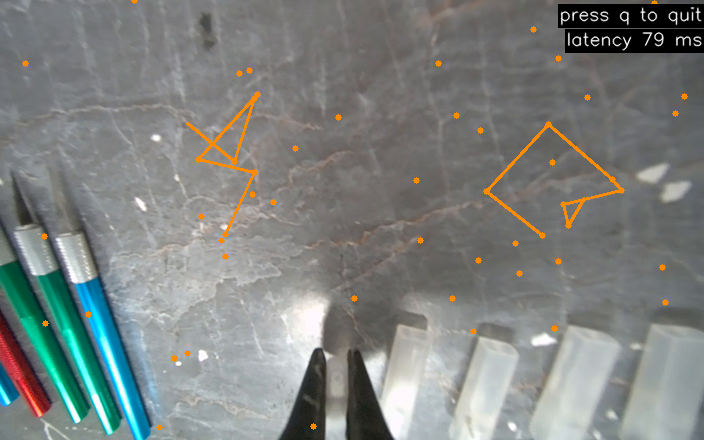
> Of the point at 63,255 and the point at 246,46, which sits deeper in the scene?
The point at 63,255.
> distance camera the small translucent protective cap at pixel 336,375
10.0 centimetres.
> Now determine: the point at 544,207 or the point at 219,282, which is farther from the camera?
The point at 219,282.
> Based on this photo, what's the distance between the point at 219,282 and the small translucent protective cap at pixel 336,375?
5.9 centimetres.
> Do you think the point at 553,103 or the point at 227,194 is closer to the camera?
The point at 553,103.
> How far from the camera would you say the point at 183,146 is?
8.5 centimetres.
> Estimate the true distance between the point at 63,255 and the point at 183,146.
7.3 centimetres.
